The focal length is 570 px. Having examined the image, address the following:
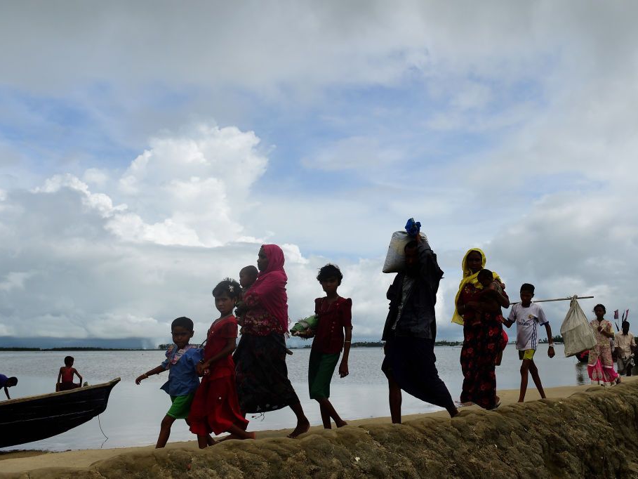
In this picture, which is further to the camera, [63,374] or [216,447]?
[63,374]

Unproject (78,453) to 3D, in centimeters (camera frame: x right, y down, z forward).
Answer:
(-236, 210, 557)

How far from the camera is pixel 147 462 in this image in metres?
3.49

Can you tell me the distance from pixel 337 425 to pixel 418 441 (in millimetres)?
1391

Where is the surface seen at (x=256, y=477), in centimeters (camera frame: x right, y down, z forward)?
(-40, 154, 366)

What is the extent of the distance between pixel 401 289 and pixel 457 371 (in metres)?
32.1

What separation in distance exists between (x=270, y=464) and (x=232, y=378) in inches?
47.5

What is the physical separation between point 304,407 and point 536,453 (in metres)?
9.50

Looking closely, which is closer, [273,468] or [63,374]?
[273,468]

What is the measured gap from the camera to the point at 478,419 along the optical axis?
16.3 feet

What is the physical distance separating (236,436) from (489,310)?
9.39 ft

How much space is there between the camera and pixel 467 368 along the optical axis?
236 inches

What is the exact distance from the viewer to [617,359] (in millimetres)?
13147

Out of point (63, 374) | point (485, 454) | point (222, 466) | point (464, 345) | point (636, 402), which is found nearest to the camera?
point (222, 466)

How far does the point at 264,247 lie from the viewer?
5.36 m

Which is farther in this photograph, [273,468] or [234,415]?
[234,415]

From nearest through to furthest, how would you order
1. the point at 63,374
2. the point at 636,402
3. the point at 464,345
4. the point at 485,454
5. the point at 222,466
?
the point at 222,466
the point at 485,454
the point at 464,345
the point at 636,402
the point at 63,374

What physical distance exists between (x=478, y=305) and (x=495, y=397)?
965mm

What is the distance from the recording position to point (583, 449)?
5692mm

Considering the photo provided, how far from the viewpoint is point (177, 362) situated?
4.91 metres

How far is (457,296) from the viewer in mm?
6302

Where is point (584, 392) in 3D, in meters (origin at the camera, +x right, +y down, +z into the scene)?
(3.17, 1.84, 6.76)

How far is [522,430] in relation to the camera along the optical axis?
206 inches
